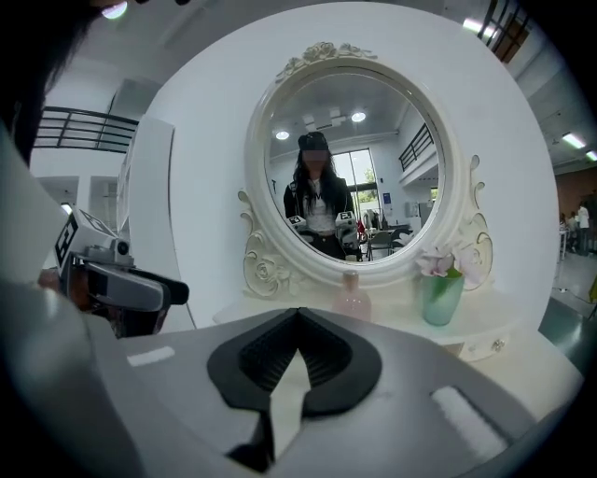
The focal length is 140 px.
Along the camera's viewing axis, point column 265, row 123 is 32.5 cm out.
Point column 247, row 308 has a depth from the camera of 34.7 cm.
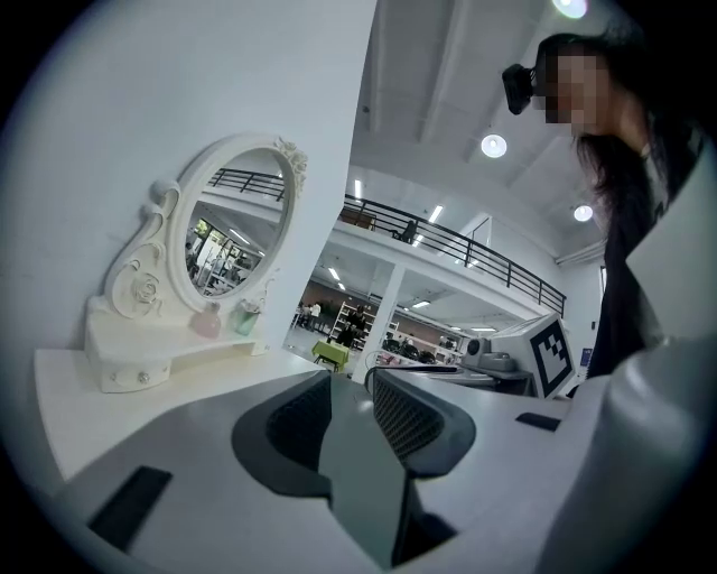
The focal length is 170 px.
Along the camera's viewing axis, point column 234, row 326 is 55.3 cm out.
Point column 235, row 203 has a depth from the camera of 341.5 cm.
